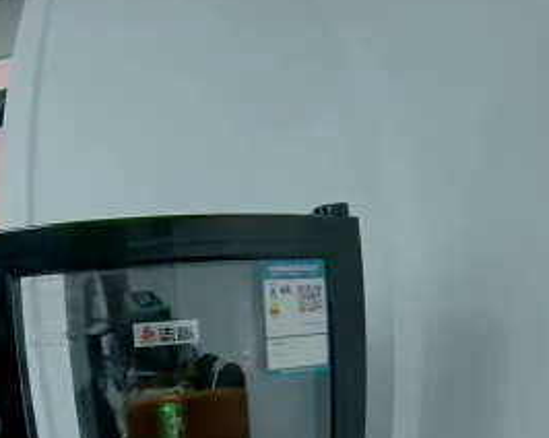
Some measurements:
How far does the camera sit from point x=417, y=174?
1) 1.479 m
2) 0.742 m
2)
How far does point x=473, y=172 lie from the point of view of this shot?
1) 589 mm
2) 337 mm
1)
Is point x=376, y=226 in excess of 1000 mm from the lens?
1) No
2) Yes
1)
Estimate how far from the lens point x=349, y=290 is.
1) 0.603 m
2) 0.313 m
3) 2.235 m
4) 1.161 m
2)
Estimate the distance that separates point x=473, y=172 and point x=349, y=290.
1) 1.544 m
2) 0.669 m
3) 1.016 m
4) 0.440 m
4)
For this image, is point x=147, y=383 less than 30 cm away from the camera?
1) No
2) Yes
2)
